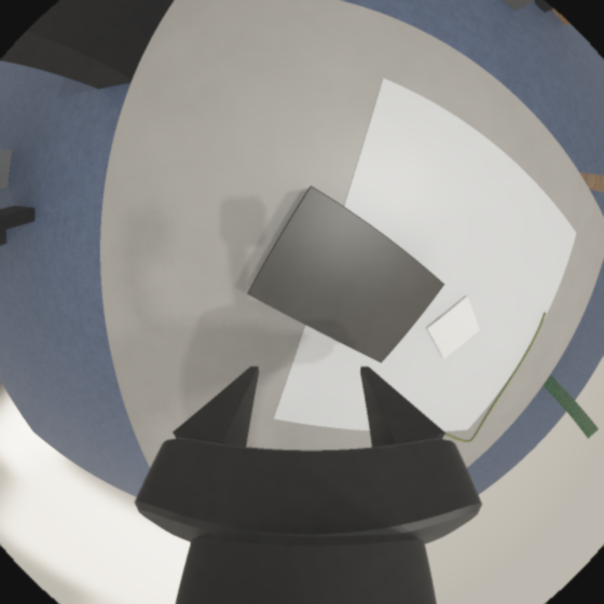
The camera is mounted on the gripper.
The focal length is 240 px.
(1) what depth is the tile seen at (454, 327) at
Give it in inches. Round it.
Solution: 8 inches
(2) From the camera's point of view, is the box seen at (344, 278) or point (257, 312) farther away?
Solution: Point (257, 312)
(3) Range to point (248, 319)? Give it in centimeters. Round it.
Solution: 21 centimeters
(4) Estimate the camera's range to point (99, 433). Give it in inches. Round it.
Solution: 59 inches
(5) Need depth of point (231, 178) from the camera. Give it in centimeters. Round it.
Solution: 16 centimeters
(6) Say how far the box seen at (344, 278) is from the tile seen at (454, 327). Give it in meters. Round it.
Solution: 0.14 meters
